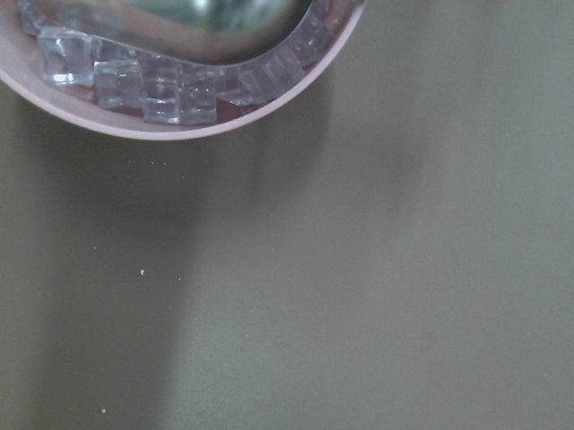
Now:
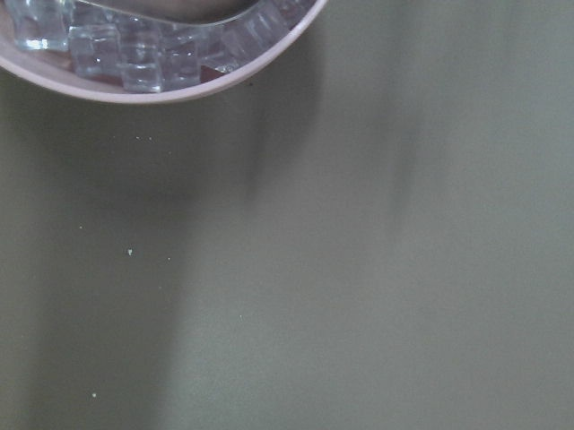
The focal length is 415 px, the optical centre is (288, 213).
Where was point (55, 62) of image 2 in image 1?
[79, 94]
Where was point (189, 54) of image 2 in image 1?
[207, 90]
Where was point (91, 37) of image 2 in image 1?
[115, 72]
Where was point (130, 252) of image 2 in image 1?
[142, 272]
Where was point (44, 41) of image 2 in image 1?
[70, 76]
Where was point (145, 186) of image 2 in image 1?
[158, 209]
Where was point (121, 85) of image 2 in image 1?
[141, 116]
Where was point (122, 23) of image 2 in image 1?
[144, 60]
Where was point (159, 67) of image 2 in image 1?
[178, 100]
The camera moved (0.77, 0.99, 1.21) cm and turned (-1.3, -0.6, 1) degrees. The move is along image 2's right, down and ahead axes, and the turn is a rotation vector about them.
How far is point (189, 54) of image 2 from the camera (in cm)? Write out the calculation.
Same point in image 1: (207, 90)
Lens distortion: small
With the camera's turn undone = (207, 90) rotated by (1.3, 0.6, -1) degrees = (209, 81)
Shift in y = 81 - 54 = 27 px
Pixels from centre = 81 - 213 = -132 px
Depth = (focal length * move down - pixels from centre * move ahead) / shift = (415 * 0.99 - (-132) * 1.21) / 27 = (410.85 - (-159.72)) / 27 = 570.57 / 27 = 21.1 cm
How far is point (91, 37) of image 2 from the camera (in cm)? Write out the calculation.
Same point in image 1: (115, 72)
Lens distortion: small
With the camera's turn undone = (115, 72) rotated by (1.3, 0.6, -1) degrees = (116, 65)
Shift in y = 65 - 37 = 28 px
Pixels from centre = 65 - 213 = -148 px
Depth = (focal length * move down - pixels from centre * move ahead) / shift = (415 * 0.99 - (-148) * 1.21) / 28 = (410.85 - (-179.08)) / 28 = 589.93 / 28 = 21.1 cm
